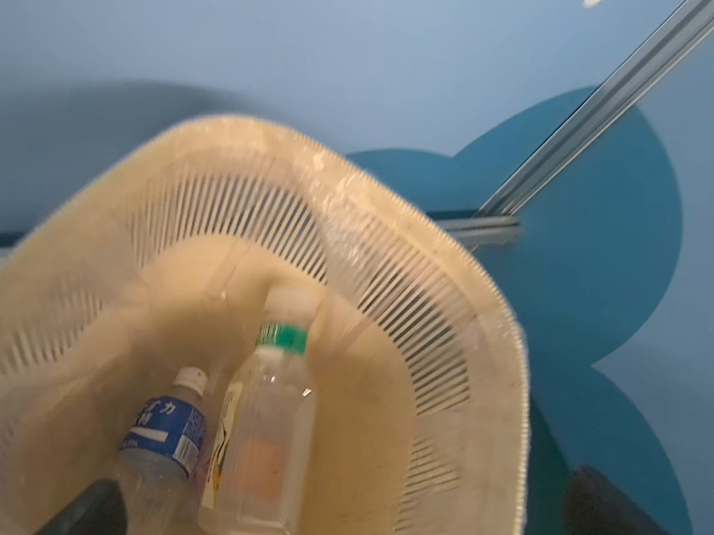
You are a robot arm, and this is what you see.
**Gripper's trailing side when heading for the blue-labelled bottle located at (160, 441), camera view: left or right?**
right

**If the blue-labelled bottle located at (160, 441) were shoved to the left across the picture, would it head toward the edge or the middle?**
the edge

